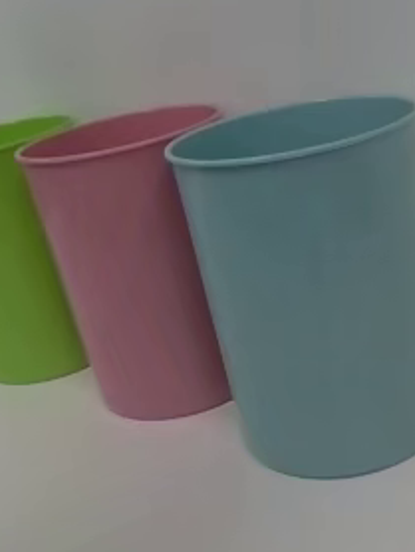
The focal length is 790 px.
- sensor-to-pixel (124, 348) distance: 60.6 centimetres.
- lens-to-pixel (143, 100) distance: 71.5 centimetres.
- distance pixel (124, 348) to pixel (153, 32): 27.1 centimetres.
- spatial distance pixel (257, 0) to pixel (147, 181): 16.8 centimetres.
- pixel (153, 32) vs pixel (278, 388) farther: Pixel (153, 32).
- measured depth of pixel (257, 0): 59.9 centimetres.
